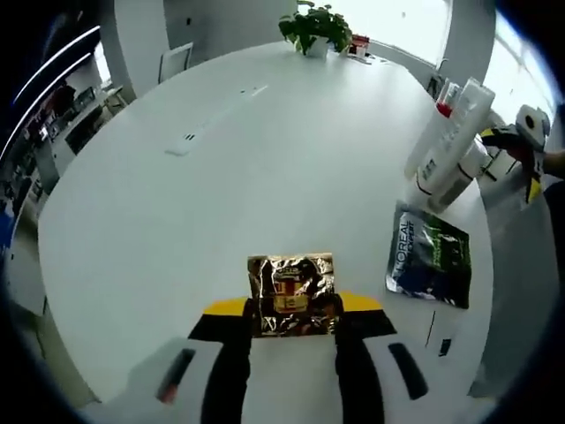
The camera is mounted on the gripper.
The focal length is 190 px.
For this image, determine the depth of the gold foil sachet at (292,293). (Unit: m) 0.112 m
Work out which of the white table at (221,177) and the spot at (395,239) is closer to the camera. The spot at (395,239)
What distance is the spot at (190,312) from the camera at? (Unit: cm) 14.4 cm
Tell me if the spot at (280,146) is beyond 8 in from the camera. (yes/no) Yes
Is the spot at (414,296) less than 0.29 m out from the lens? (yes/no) Yes
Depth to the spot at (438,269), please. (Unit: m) 0.161 m
